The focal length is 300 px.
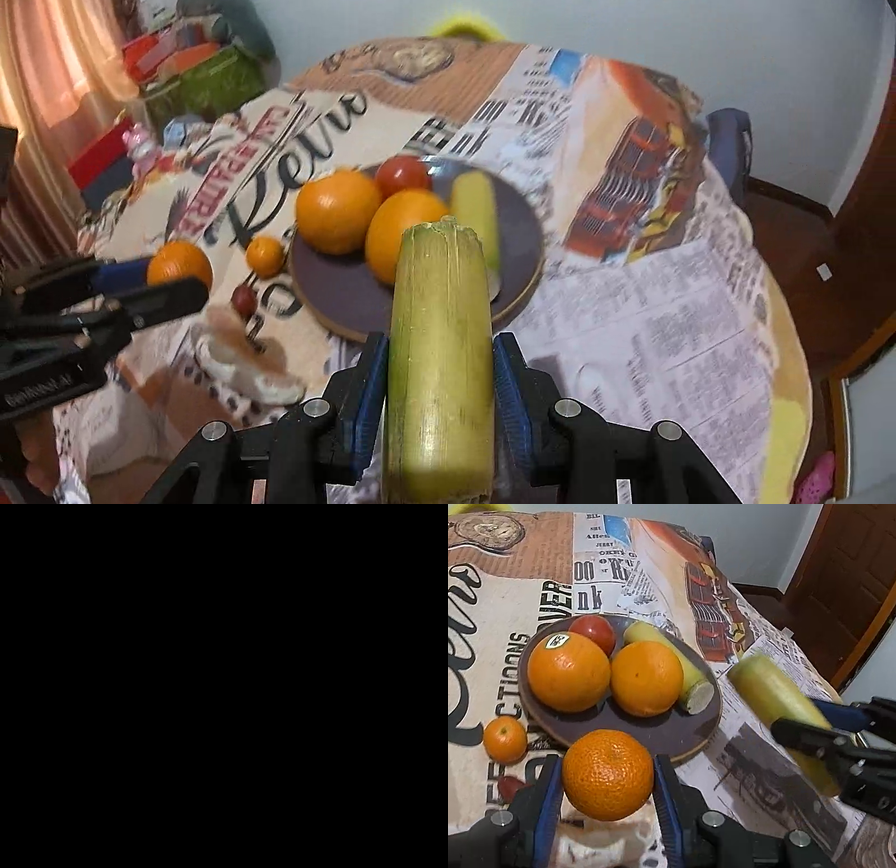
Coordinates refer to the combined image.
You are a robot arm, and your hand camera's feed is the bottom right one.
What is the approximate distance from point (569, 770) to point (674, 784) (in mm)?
38

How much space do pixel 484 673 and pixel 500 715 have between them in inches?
2.10

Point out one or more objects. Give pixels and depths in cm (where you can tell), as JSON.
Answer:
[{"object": "dark round plate", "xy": [637, 726], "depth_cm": 25.2}, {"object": "red tomato", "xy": [593, 631]}, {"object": "pale cut cane stick", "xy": [685, 675], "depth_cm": 26.9}]

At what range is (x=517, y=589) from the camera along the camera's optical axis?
33.8 centimetres

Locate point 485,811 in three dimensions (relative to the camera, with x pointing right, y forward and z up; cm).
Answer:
(-12.3, 16.0, -8.8)

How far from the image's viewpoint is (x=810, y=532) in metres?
1.813

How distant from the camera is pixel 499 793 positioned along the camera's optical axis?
0.172 metres

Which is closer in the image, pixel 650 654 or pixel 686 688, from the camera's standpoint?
pixel 650 654

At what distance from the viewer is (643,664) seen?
236 mm

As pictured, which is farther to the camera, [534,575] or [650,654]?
[534,575]

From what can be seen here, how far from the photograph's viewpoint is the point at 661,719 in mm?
268

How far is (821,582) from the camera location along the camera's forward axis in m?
1.883

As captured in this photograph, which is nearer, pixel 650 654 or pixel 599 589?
pixel 650 654

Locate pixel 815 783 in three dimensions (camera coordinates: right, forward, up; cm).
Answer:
(9.8, 17.2, -6.2)

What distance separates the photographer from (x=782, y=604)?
224.6cm

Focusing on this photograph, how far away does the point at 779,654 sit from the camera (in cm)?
42.2

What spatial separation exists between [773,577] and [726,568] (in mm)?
545

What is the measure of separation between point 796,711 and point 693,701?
0.358 feet
